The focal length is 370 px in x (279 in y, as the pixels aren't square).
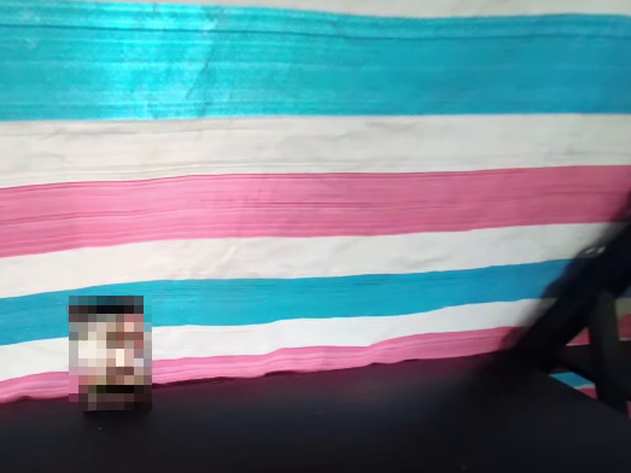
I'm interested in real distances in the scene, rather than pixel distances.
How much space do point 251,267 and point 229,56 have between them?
0.701 ft

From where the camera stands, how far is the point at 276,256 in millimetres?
388

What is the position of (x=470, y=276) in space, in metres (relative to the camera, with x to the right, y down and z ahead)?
(0.164, 0.066, 0.532)

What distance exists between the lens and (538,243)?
1.822ft

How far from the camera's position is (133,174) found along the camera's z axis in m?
0.29

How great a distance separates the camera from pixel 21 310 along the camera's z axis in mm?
273

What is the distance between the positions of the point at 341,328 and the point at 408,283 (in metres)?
0.10

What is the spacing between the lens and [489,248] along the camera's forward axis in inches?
20.36

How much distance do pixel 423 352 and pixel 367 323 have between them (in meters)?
0.13

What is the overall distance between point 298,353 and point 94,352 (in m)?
0.25

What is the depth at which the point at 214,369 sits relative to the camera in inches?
16.29

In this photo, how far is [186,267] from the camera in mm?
355

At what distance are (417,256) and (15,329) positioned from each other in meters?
0.42

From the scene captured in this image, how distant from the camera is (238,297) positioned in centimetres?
39.6

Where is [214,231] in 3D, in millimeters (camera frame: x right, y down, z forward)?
(-86, -11, 354)

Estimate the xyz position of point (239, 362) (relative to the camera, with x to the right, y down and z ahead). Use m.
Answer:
(-0.076, 0.193, 0.428)

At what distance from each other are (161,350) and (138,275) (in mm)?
125

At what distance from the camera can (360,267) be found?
43.2 cm
